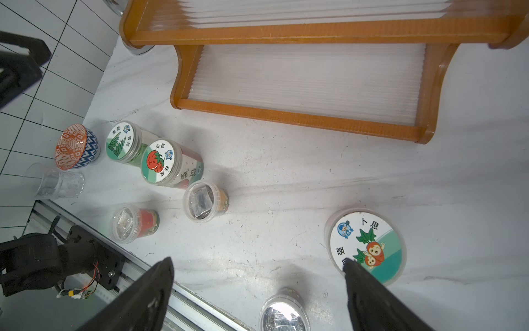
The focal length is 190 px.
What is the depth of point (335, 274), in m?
0.29
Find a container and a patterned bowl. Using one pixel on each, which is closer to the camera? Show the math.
Container: at (171, 167), depth ~ 32.6 cm
Patterned bowl: at (78, 147), depth ~ 47.4 cm
Comparison: 32.6 < 47.4
Closer to the camera: container
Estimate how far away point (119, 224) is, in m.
0.37
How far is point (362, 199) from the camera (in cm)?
30.3
